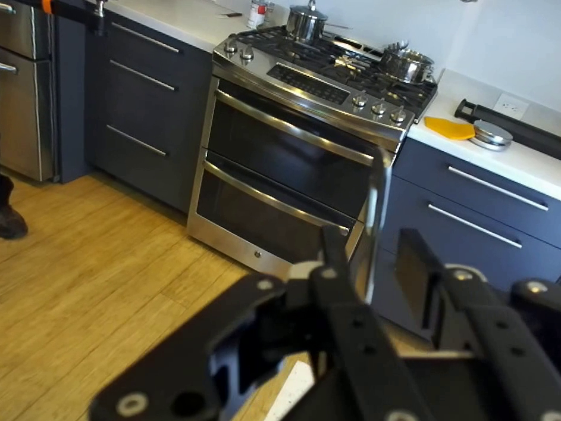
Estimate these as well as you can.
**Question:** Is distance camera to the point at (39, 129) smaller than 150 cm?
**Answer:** no

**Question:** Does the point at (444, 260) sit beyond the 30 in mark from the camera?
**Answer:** yes

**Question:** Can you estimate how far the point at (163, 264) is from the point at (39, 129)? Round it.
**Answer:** 87 cm

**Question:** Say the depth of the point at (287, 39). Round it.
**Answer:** 197 cm

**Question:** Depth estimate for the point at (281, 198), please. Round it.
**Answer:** 182 cm

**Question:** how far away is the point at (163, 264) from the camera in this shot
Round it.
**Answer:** 198 cm

